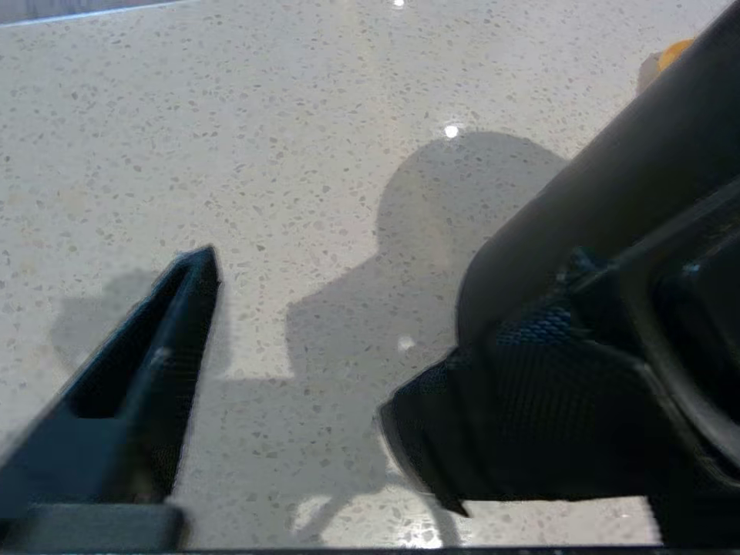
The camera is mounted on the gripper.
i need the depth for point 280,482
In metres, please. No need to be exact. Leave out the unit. 0.21
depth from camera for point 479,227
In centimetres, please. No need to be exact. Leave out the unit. 26
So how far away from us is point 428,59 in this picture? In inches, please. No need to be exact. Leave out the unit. 11
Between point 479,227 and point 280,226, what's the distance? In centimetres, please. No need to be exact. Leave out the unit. 10
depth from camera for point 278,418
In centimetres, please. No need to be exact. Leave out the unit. 22
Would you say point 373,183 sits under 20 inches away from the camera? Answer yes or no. Yes
